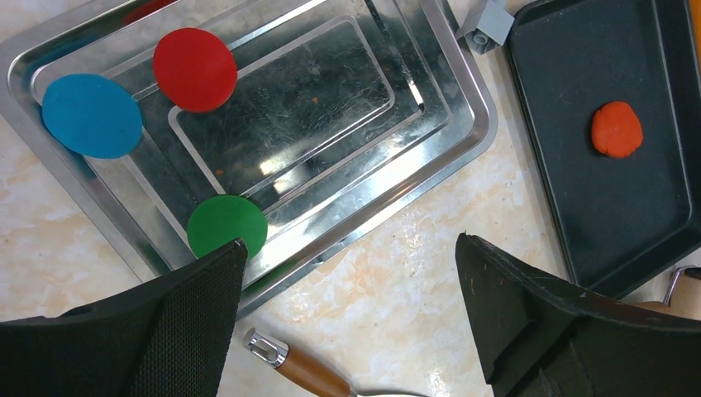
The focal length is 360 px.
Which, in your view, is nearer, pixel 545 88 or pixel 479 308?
pixel 479 308

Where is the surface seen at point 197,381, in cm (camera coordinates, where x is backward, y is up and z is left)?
(-9.9, -5.1, 4.4)

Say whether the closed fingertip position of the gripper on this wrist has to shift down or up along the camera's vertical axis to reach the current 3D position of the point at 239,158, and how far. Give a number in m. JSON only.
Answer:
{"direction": "up", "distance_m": 0.053}

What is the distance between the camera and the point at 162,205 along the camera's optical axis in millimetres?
285

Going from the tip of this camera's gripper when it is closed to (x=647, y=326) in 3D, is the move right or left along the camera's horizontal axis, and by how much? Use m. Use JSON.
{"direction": "right", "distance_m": 0.045}

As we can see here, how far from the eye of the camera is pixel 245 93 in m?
0.29

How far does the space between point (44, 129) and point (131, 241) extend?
0.10 metres

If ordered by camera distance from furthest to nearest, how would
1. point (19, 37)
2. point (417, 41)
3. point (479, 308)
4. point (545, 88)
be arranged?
point (545, 88) > point (417, 41) > point (19, 37) > point (479, 308)

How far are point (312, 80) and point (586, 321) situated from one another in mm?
284

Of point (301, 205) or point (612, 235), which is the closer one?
point (301, 205)

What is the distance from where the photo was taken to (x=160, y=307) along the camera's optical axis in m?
0.08

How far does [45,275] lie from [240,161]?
16.7 cm

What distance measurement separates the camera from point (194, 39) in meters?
0.27

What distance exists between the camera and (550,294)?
0.09 m

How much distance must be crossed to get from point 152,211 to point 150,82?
0.10 metres

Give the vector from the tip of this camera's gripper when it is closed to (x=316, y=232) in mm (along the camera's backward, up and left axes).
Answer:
(-176, -12, 36)

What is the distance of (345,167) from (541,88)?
0.23m

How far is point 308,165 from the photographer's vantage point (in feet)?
1.04

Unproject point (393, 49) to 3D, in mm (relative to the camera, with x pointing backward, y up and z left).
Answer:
(-327, 137, -34)

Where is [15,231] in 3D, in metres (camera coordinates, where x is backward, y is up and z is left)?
(-0.258, -0.024, 0.250)

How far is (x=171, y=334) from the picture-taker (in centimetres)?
8.5

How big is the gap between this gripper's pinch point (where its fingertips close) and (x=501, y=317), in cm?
6.3

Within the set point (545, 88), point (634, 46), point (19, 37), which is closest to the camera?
point (19, 37)

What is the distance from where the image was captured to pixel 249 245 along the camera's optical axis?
0.992 feet

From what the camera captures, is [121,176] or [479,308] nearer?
[479,308]

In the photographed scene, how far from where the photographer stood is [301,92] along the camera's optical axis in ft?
1.01

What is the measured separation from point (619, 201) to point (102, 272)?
54.1 cm
